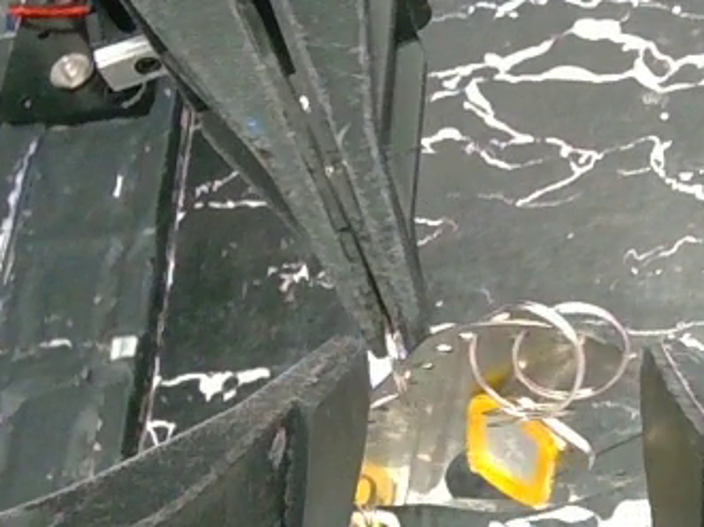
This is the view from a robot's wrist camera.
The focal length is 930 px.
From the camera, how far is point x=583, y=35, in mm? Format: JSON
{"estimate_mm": 406}
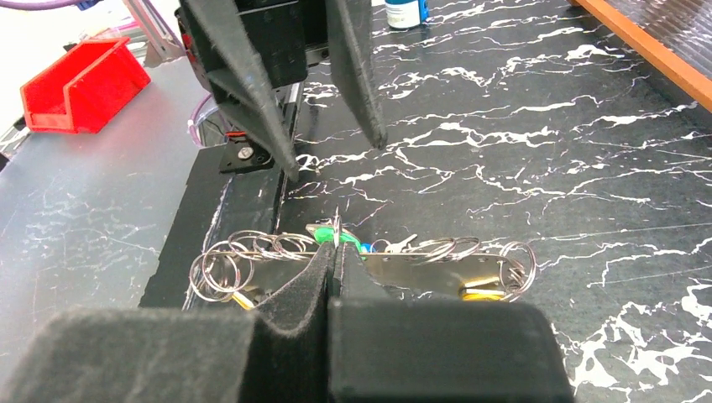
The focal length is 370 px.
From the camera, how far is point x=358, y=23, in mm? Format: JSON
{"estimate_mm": 180}
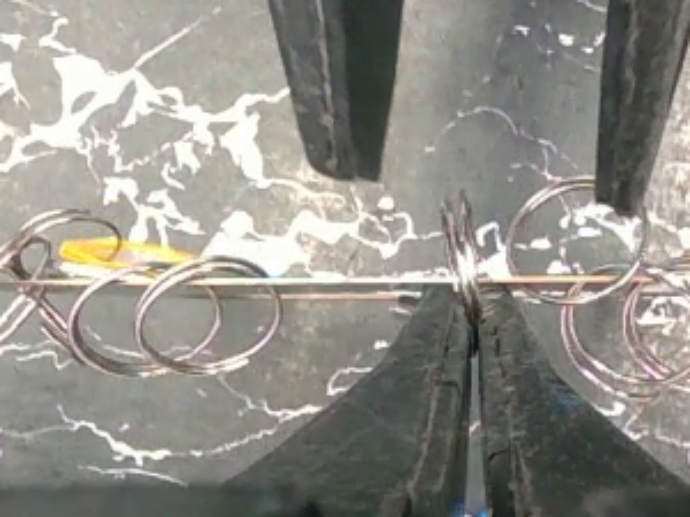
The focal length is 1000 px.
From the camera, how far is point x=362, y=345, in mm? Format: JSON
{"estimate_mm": 292}
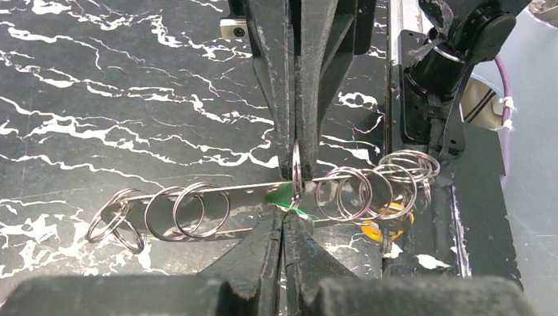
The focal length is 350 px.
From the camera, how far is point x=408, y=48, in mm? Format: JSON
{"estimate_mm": 462}
